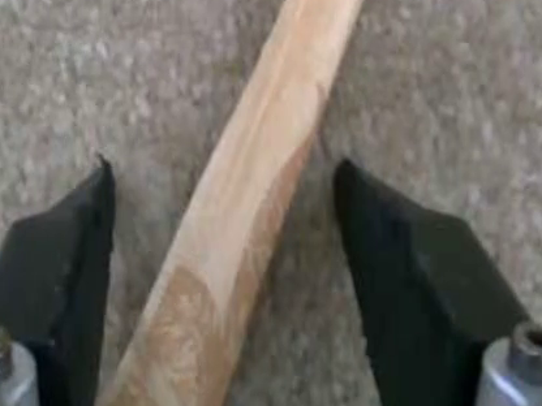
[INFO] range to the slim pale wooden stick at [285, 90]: 11.9 cm
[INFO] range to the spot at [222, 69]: 13.4 cm
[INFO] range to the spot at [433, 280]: 9.1 cm
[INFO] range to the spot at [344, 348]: 12.5 cm
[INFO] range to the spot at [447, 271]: 9.4 cm
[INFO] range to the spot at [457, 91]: 13.6 cm
